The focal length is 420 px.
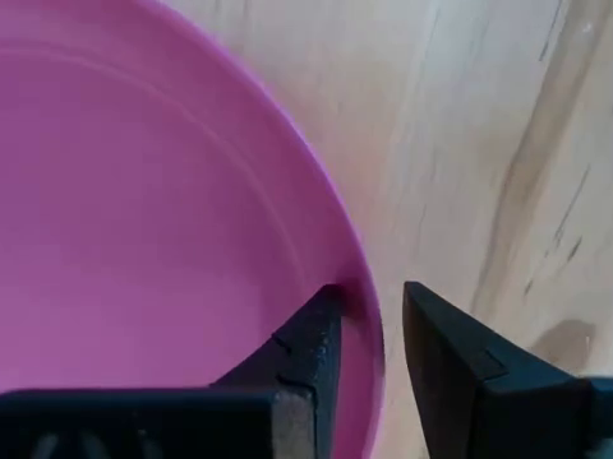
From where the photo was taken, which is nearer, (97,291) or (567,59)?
(567,59)

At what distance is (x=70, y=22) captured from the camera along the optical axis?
108mm

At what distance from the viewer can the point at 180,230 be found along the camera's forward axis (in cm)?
12.2

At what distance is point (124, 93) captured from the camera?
114 mm

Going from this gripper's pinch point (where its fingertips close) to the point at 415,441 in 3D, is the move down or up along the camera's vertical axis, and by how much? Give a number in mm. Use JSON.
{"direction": "down", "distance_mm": 51}

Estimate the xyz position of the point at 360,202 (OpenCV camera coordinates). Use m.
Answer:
(0.016, -0.008, 0.116)

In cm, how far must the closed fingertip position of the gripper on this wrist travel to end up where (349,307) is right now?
0.8

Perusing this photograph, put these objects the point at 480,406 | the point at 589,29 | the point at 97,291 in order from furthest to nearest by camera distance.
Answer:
the point at 97,291, the point at 589,29, the point at 480,406

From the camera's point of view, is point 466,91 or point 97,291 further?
point 97,291

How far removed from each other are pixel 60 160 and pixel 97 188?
0.041ft

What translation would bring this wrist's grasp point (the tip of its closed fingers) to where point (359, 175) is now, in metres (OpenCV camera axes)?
(-0.003, -0.034, 0.006)

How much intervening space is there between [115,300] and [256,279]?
45 mm

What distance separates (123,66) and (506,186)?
4.23 inches

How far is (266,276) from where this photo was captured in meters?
0.12

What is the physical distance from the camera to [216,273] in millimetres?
124

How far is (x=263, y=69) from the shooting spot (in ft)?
0.36

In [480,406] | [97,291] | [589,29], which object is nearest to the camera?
[480,406]

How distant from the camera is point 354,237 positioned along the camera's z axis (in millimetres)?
112

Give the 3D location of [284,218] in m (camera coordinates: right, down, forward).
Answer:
(-0.006, -0.003, 0.117)

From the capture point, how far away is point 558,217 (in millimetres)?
110

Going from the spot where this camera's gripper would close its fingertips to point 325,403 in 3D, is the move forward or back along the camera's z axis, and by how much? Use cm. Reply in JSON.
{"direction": "back", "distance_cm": 4.1}

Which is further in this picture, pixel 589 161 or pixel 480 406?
pixel 589 161

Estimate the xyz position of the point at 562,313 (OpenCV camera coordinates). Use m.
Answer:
(0.075, 0.025, 0.116)

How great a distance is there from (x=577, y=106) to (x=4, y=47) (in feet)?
0.49

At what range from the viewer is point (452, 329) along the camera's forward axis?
0.08m

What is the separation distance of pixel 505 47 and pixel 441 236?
0.170 ft
